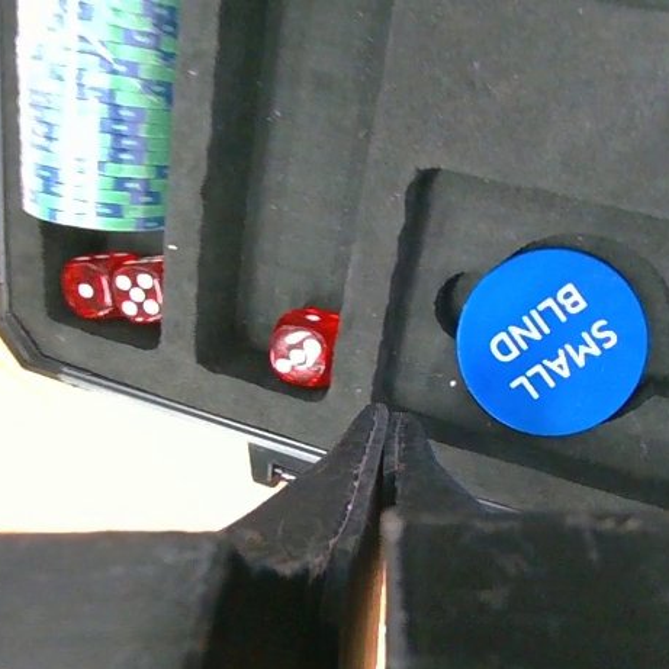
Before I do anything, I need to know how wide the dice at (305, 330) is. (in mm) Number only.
18

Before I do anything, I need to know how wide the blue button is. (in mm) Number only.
48

